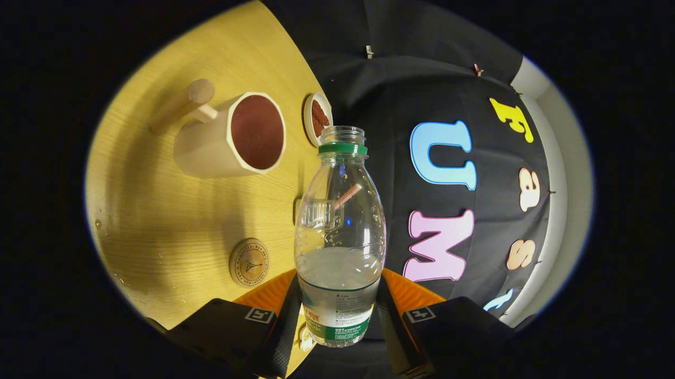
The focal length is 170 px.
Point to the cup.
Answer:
(231, 135)

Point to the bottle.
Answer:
(338,237)

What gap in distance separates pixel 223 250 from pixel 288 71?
52.6cm

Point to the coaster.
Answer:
[249, 261]

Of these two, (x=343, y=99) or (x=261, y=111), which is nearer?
(x=261, y=111)

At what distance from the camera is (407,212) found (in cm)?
59.4

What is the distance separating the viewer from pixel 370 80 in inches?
28.29

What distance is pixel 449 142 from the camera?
0.59 meters

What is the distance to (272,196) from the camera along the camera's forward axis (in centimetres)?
29.5

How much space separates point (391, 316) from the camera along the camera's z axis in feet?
0.23

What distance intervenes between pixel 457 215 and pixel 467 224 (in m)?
0.07

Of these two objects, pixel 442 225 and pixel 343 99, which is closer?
pixel 442 225

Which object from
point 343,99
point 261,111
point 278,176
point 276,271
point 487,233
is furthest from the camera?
point 343,99

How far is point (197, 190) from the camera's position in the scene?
0.15 m

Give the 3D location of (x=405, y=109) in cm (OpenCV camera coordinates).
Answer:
(29.5, -41.1, 65.4)

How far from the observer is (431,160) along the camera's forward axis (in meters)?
0.60

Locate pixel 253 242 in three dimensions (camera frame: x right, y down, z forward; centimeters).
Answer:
(-12.5, 8.9, 22.8)

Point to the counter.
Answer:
(171, 222)

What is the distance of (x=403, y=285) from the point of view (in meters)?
0.10

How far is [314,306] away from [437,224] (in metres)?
0.61

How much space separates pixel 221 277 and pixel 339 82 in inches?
38.52
